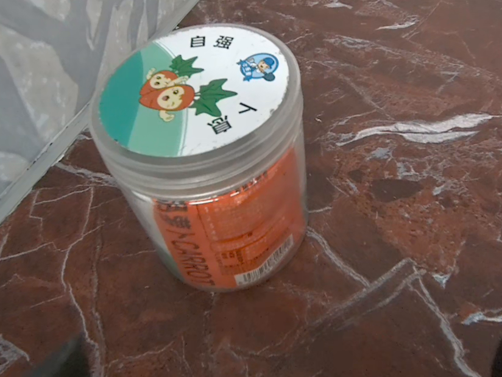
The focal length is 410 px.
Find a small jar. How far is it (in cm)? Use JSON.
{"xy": [198, 107], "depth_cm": 15.4}
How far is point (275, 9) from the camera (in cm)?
36.8
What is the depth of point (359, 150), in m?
0.25
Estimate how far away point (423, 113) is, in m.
0.27
